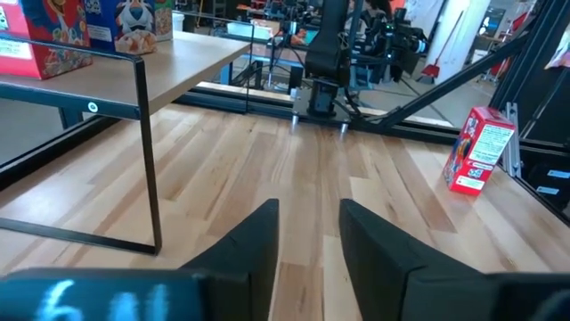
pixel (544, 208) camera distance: 45.3cm
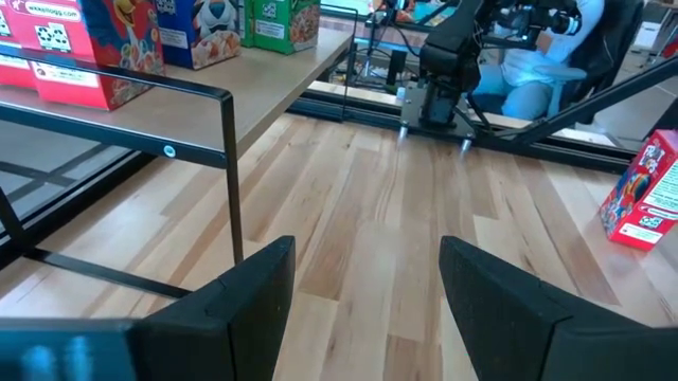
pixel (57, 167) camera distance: 179.2cm
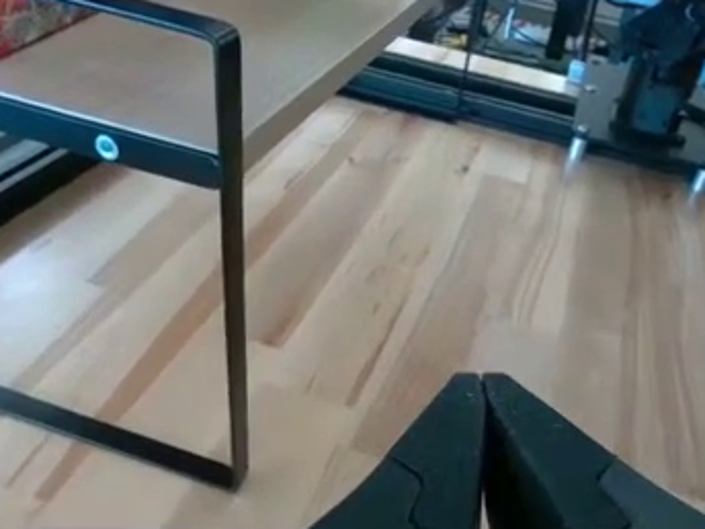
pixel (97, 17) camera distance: 26.3cm
